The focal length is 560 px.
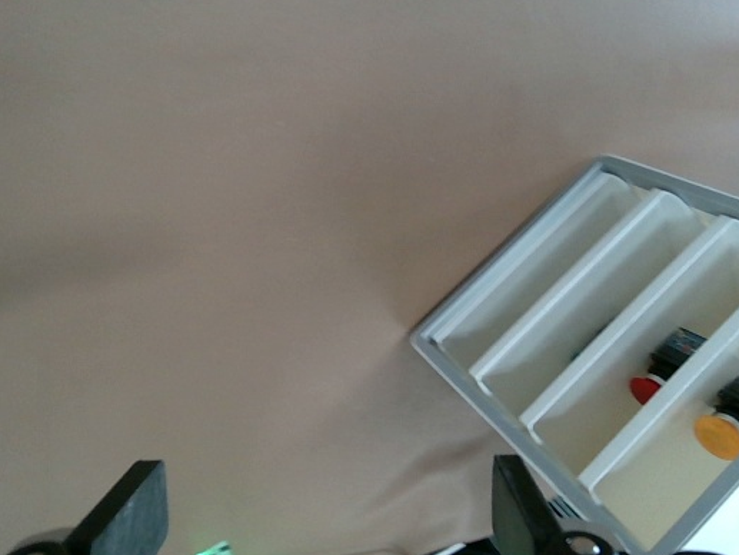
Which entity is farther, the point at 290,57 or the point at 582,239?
the point at 582,239

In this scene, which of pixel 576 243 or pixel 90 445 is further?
pixel 576 243

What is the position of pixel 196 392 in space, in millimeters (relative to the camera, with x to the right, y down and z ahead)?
(-152, 101, 487)

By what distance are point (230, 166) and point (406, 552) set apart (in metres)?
0.62

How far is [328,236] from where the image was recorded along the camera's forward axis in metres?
0.47

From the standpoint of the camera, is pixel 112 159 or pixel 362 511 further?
pixel 362 511

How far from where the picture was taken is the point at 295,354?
20.41 inches

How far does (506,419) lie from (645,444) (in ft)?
0.34

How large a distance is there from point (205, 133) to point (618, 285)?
0.41 meters

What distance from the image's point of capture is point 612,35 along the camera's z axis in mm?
515

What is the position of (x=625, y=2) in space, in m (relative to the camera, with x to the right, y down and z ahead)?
(0.237, -0.255, 0.503)

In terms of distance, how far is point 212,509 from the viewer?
565 millimetres

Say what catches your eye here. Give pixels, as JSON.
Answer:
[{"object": "red-capped button", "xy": [645, 388]}]

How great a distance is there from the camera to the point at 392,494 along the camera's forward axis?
0.70m

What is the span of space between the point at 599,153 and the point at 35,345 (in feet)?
1.81

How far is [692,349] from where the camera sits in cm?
48.8

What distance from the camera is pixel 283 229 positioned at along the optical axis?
1.478 feet

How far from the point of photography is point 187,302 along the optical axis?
441 millimetres
